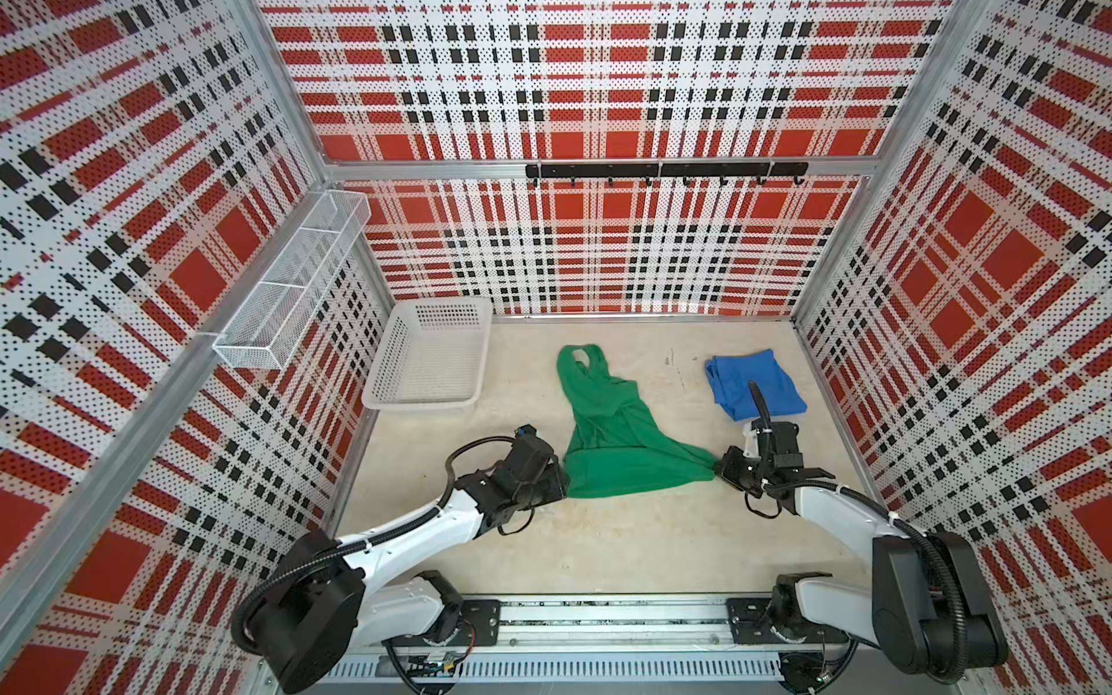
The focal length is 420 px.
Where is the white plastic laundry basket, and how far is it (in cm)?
(431, 354), 115.2 cm
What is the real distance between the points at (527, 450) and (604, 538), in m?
0.326
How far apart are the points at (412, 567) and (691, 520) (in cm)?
56.4
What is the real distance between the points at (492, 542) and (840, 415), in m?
0.898
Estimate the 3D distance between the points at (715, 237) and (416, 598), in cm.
99.6
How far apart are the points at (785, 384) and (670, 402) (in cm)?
28.6
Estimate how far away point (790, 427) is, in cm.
71.7
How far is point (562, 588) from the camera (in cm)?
79.0
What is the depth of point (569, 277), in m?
1.191
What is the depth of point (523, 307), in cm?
127.7
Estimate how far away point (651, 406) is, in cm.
103.4
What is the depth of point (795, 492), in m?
0.632
